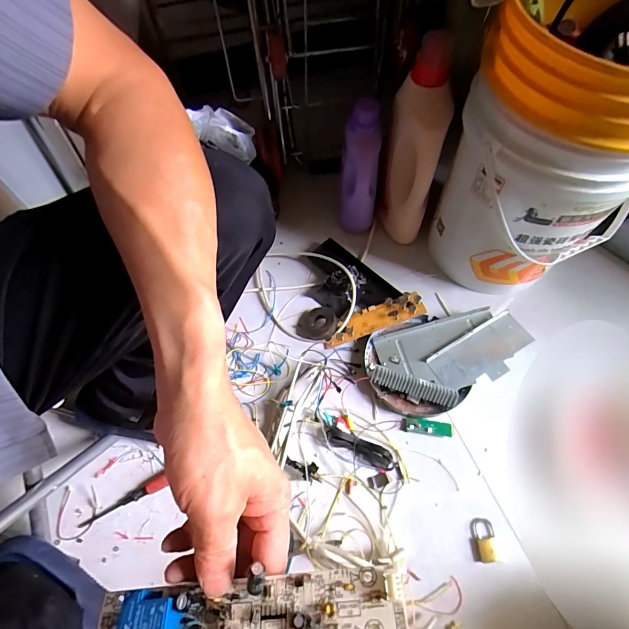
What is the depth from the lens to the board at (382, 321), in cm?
73.9
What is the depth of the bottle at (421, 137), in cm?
75.6
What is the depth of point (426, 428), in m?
0.658
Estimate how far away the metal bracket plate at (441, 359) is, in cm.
70.6
